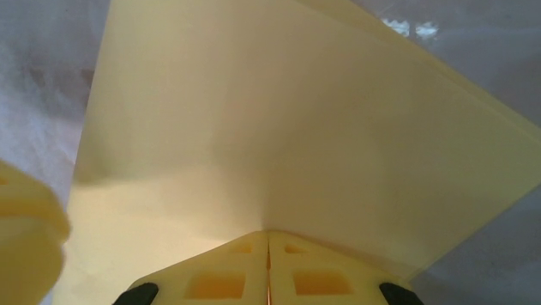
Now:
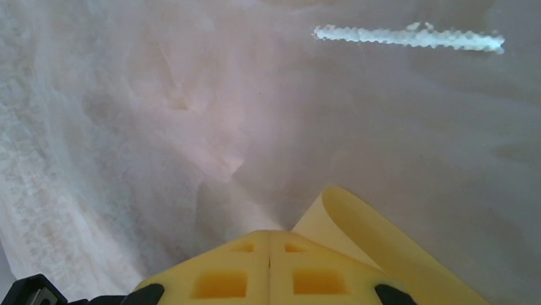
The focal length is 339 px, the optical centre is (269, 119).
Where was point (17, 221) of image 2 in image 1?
out of view
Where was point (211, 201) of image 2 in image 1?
out of view
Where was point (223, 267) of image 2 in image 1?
moved
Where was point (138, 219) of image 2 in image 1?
[4, 51]
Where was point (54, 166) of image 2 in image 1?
out of view
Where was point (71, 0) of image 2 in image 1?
out of view
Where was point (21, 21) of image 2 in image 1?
out of view
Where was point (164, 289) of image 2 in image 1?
on the gripper
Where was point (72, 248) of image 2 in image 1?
out of view
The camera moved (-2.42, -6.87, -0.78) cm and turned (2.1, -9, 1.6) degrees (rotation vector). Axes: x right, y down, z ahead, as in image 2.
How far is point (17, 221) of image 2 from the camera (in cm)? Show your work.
In image 1: out of view, so can't triangulate
Depth ≈ 36.3 cm
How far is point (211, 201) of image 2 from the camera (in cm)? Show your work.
In image 1: out of view, so can't triangulate
Depth ≈ 11.9 cm
